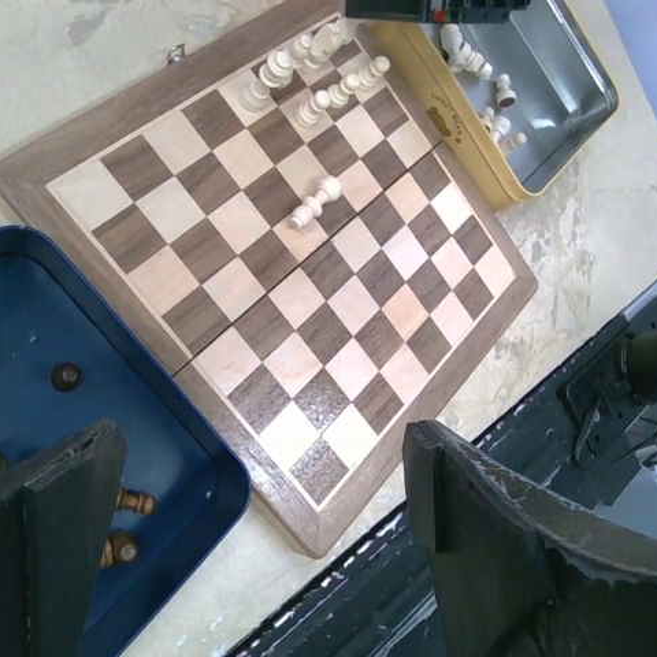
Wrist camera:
With respect to the fingers, the board at <337, 368> is located on the right.
The approach-axis offset between the TCP and the board at <337, 368> is 157 mm.
